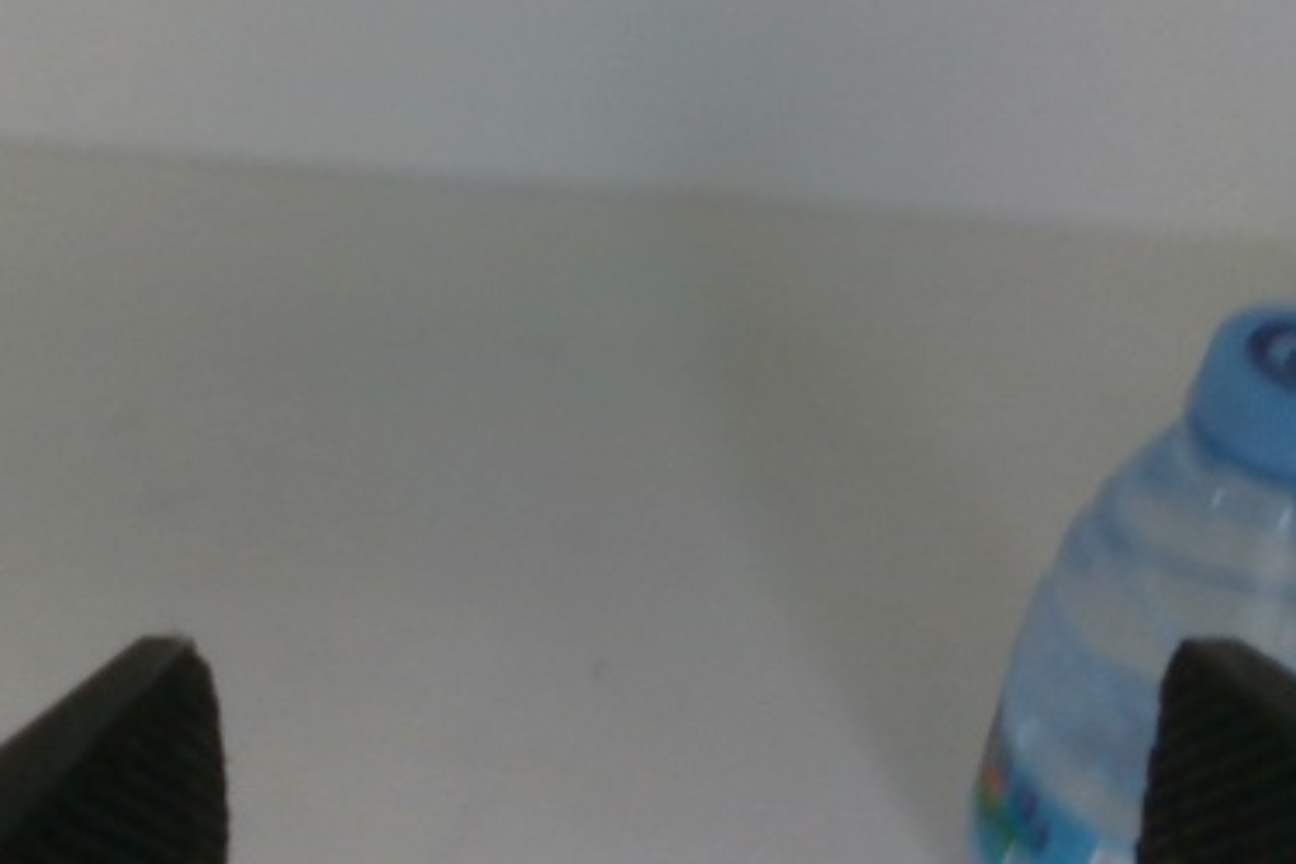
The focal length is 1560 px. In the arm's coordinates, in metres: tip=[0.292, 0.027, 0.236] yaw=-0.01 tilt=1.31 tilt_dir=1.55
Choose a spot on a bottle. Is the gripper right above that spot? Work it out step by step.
Bottle: at (1190, 558)
Where the gripper would land: below the image
Error right in the image ~ 0.103 m
Error up in the image ~ 0.132 m
Image right, in the arm's axes = (cos(yaw), sin(yaw)) = (cos(-0.01), sin(-0.01)) = (1.000, -0.010)
Image up, in the arm's axes = (-sin(yaw), cos(yaw)) = (0.010, 1.000)
Move = error right * image right + error up * image up = 0.103 * (1.000, -0.010) + 0.132 * (0.010, 1.000) = (0.104, 0.131) m
Goal = tip + move = (0.292, 0.027) + (0.104, 0.131) = (0.396, 0.158) m
Distance to move = sqrt(0.104**2 + 0.131**2) = 0.167 m
Lined up (within 0.02 m)? 0.167 >= 0.02, so no
